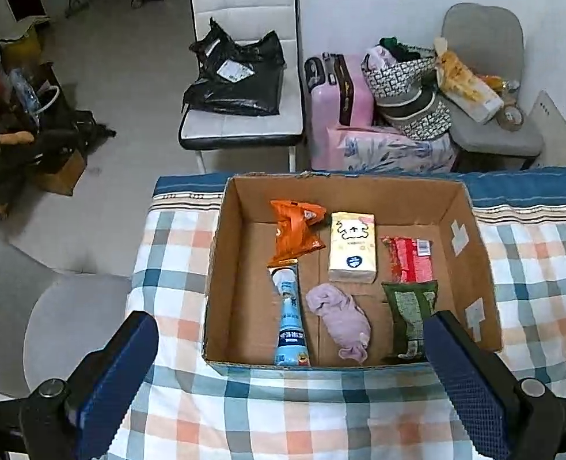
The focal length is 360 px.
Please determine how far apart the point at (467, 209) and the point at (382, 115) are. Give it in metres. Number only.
0.92

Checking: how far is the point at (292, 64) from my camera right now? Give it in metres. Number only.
1.34

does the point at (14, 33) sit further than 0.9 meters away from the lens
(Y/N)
Y

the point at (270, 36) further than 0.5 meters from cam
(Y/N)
Y

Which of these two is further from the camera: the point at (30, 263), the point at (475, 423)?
point at (30, 263)

